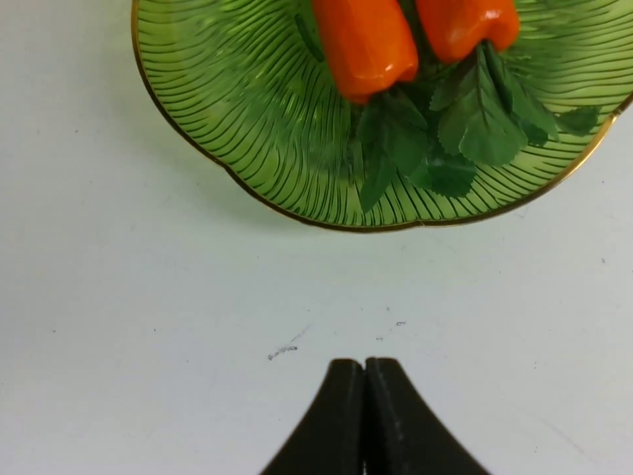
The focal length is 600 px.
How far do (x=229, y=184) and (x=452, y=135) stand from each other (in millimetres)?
119

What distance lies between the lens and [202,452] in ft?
1.027

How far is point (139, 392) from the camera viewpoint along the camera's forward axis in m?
0.318

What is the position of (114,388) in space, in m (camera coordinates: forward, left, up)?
(0.321, 0.107, -0.080)

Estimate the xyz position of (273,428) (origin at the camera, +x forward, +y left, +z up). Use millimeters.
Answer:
(306, 22, -98)

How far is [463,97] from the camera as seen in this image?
0.821 feet

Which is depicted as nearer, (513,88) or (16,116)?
(513,88)

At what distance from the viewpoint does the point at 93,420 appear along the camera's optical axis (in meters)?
0.324

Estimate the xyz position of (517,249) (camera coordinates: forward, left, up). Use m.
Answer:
(0.282, -0.096, -0.006)

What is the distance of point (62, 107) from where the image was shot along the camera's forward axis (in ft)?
1.049

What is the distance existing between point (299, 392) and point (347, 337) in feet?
0.124

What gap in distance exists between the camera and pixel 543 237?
11.00 inches

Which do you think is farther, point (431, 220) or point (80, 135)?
point (80, 135)

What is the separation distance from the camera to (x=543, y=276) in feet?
0.919

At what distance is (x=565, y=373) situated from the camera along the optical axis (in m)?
0.279

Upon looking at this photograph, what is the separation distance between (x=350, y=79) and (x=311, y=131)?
3.9cm

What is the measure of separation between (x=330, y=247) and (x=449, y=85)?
9.5cm

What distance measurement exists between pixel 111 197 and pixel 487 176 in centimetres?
19.0

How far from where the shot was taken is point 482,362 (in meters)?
0.286

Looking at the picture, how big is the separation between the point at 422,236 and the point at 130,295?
154 millimetres
